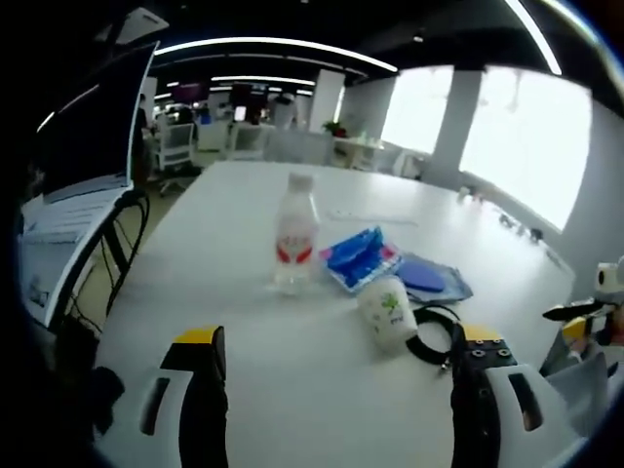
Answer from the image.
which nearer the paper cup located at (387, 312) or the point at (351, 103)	the paper cup located at (387, 312)
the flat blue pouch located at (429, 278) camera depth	37.8 cm
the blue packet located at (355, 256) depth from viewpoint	35.0 cm
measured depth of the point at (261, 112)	175.3 cm
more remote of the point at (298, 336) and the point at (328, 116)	the point at (328, 116)
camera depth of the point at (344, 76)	442.7 cm
